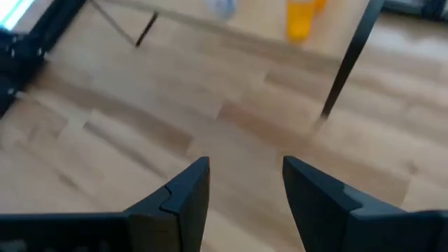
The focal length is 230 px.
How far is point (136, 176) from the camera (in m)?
0.39
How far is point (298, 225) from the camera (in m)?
0.09
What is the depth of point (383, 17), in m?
0.37
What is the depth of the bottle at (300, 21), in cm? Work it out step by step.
Real size ≈ 2.3 cm
Edge pixels: (287, 21), (311, 21)
Size in the image = 311 − 287 = 24 px
Depth = focal length × real size ÷ size in the image = 230 × 2.3 ÷ 24 = 22.0 cm
